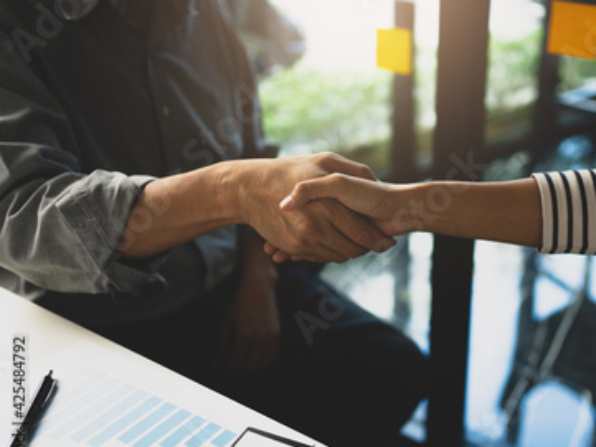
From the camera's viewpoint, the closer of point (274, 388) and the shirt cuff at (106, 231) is the shirt cuff at (106, 231).
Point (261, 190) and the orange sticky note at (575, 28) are 0.453 m apart.
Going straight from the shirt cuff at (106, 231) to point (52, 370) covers 0.186 m.
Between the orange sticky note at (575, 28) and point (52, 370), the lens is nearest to point (52, 370).
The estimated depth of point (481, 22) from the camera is 1.238 m.
